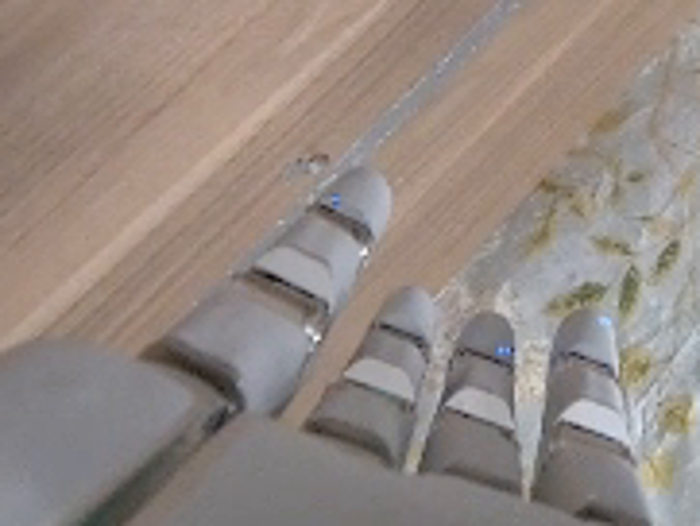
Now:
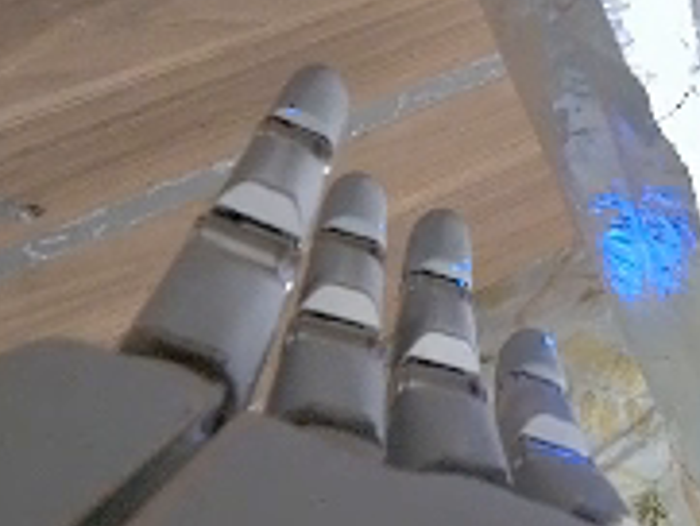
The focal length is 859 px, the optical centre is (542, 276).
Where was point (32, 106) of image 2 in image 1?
[321, 60]
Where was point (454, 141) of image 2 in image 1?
out of view
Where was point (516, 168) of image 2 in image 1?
out of view
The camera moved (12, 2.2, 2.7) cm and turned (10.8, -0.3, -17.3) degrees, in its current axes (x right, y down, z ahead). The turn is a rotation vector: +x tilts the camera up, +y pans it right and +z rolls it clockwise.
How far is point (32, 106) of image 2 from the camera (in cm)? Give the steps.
In image 1: (321, 60)
Lens distortion: small, but non-square pixels can throw off triangulation
Depth by eye ≈ 31.4 cm
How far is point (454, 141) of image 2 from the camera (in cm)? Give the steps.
In image 1: out of view, so can't triangulate
Depth by eye ≈ 49.9 cm
